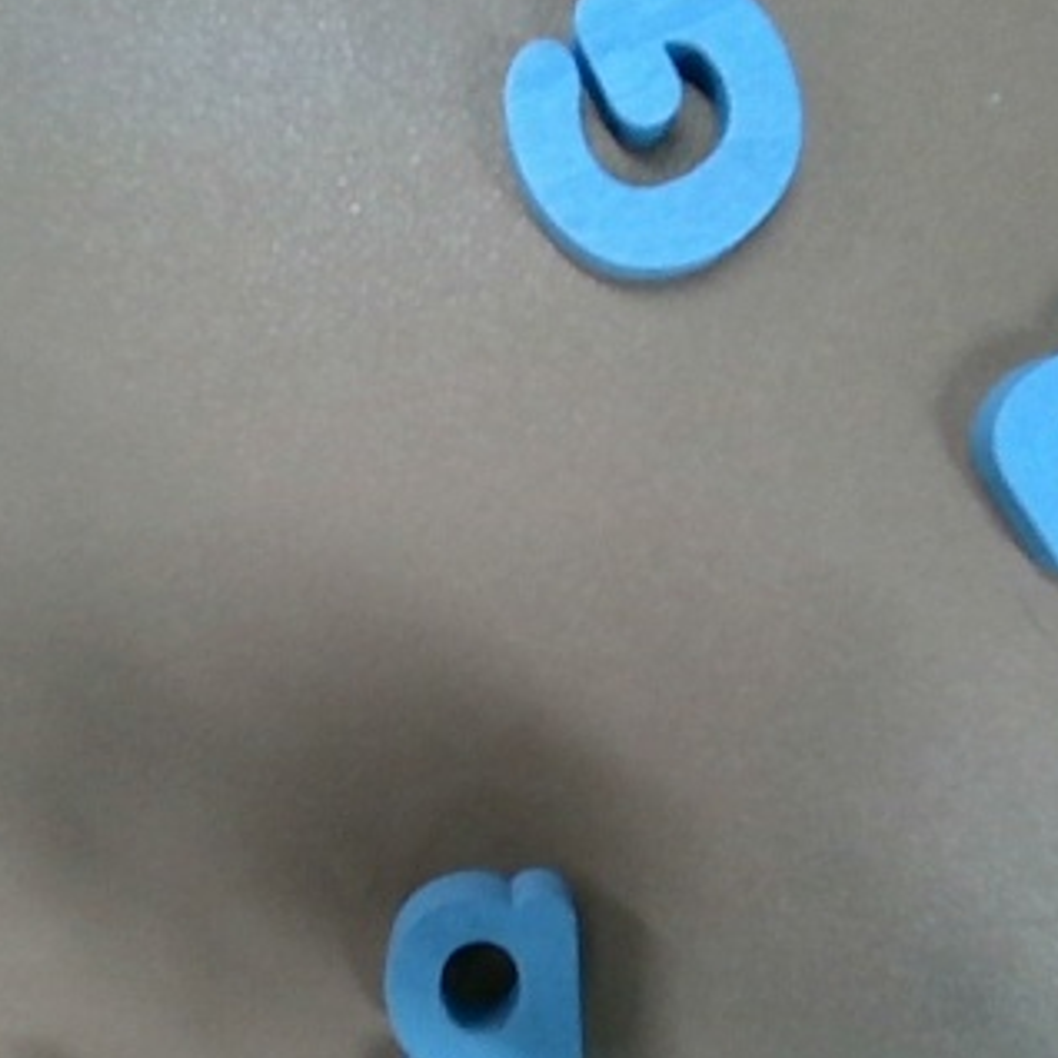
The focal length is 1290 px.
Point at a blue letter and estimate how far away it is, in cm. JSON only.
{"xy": [667, 21], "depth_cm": 13.9}
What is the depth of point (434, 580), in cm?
15.5
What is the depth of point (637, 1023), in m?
0.166
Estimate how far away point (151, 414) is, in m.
0.151
